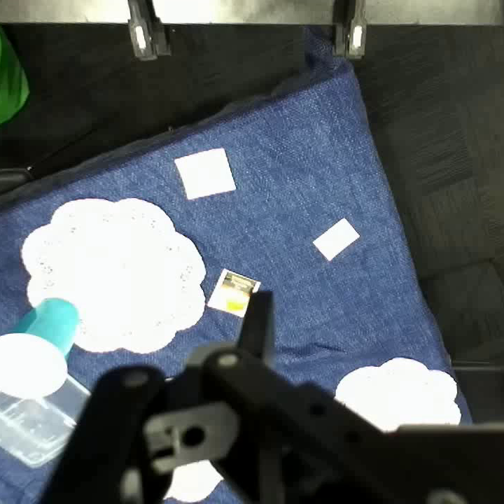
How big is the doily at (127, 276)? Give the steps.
Real size: about 23.4 cm
Opposite edges: (31, 276), (204, 276)
Size in the image = 204 - 31 = 173 px
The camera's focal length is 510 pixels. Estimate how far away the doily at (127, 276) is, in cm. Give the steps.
Distance = focal length * real size / size in the image = 510 * 23.4 / 173 = 69.0 cm
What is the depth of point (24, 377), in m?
0.659
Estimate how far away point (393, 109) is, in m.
1.488
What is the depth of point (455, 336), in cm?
183.3
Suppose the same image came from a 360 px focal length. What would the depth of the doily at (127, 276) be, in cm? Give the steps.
Distance = focal length * real size / size in the image = 360 * 23.4 / 173 = 48.7 cm
